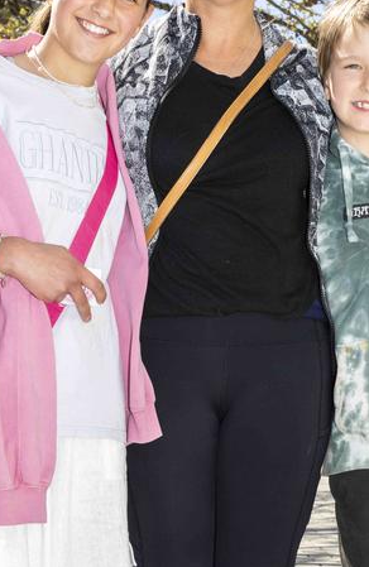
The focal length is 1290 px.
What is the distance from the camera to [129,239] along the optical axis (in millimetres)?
2989

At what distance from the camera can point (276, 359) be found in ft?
10.0

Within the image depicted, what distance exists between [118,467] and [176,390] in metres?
0.25

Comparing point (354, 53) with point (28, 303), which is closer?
point (28, 303)

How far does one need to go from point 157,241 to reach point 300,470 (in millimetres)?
644

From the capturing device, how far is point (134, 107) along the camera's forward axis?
314 cm

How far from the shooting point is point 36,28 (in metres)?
3.15

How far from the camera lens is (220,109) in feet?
10.4

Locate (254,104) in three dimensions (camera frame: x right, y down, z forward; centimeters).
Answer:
(17, -43, 318)

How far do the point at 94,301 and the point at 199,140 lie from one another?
481 mm

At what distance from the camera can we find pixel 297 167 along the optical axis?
3151 millimetres

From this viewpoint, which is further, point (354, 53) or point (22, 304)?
point (354, 53)

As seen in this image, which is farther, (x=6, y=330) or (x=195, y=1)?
(x=195, y=1)

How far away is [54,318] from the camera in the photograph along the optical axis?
2.83 m

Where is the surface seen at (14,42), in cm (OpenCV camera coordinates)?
(-39, -55, 305)

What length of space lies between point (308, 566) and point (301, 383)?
6.21m

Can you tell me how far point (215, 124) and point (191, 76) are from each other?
0.54 ft

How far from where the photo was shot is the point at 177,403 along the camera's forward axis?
9.96ft

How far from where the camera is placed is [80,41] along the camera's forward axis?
3001 millimetres

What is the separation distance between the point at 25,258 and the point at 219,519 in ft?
2.78

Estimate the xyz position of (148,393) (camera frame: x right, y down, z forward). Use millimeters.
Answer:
(-83, 252, 2953)
